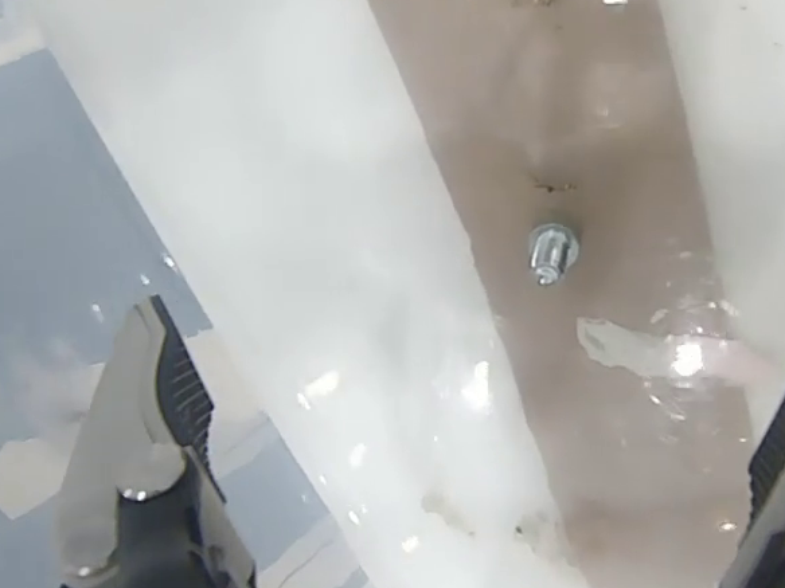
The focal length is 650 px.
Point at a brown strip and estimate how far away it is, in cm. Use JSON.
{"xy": [547, 101], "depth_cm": 14.5}
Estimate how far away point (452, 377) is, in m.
0.189
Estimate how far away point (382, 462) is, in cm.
21.2
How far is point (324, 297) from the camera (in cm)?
18.4
